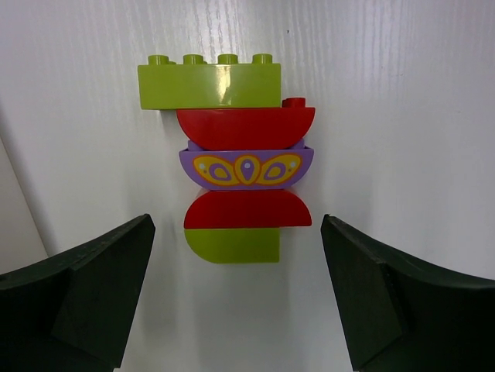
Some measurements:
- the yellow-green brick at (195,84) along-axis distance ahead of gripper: 0.039 m
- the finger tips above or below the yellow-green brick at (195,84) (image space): below
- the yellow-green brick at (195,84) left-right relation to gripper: left
